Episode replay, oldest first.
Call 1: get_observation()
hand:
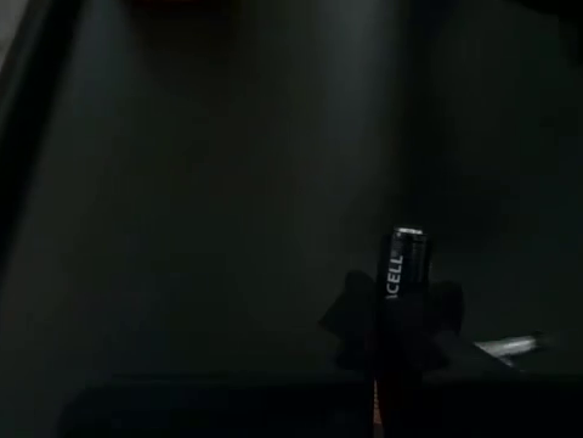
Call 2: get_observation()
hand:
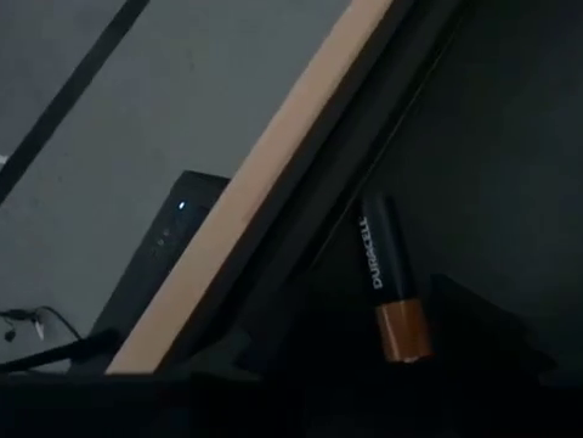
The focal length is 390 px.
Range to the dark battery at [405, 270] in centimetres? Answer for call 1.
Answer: 9.4 centimetres
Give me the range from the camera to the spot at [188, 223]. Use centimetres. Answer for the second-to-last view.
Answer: 23.7 centimetres
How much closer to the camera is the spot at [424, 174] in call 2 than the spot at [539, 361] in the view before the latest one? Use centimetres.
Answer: 6.9 centimetres
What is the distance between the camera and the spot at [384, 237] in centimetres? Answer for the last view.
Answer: 11.8 centimetres
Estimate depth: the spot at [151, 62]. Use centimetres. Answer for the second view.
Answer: 104.4 centimetres
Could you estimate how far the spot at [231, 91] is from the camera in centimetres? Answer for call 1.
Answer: 27.7 centimetres
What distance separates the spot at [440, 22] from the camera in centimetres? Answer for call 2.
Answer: 11.4 centimetres
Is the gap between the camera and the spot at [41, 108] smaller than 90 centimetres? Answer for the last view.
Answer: No
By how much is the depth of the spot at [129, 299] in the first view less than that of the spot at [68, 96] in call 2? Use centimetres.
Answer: 88.9 centimetres
